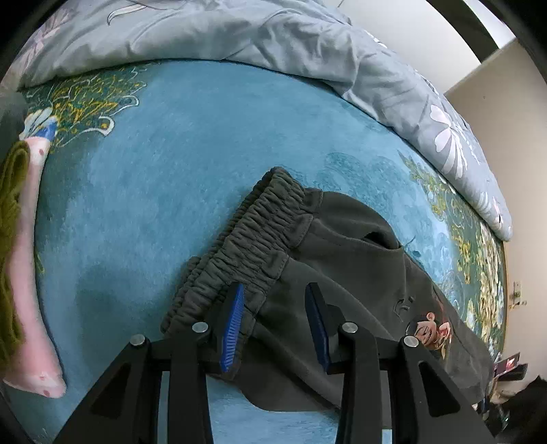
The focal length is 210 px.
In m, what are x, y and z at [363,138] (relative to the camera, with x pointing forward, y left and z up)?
(0.285, -0.144, 0.150)

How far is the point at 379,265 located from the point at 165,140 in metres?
0.245

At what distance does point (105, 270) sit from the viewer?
13.3 centimetres

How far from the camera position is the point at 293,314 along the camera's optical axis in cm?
14.0

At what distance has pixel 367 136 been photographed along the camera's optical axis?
29.1cm

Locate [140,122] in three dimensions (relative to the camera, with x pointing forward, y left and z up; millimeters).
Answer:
(176, 147, 124)

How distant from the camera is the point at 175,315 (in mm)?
112

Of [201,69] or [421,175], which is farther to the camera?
[421,175]

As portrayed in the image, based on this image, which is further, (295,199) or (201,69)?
(201,69)

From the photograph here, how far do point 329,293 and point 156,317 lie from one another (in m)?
0.139

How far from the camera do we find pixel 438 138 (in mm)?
308

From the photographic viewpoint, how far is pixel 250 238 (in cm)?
14.7

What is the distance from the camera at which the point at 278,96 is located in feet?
0.822

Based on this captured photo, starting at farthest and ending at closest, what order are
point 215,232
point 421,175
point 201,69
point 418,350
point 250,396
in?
point 421,175 > point 201,69 > point 215,232 > point 250,396 > point 418,350

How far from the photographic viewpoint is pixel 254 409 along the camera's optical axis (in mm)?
139

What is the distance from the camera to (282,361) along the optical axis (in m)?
0.130

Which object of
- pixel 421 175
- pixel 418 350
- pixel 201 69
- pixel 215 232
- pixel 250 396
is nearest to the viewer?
pixel 418 350

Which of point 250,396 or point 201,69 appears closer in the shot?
point 250,396

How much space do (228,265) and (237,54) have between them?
12.51 inches

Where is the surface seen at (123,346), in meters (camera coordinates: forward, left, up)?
(0.121, 0.122, -0.092)

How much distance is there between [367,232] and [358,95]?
0.937 ft

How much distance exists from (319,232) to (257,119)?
0.159 m

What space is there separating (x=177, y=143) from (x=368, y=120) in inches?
12.58
